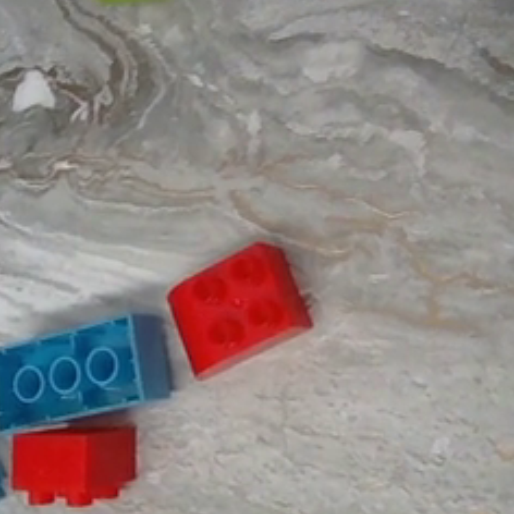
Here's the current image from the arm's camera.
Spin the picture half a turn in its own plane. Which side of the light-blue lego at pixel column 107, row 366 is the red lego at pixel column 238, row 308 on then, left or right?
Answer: left
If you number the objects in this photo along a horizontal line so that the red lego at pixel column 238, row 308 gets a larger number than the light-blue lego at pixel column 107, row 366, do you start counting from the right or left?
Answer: left
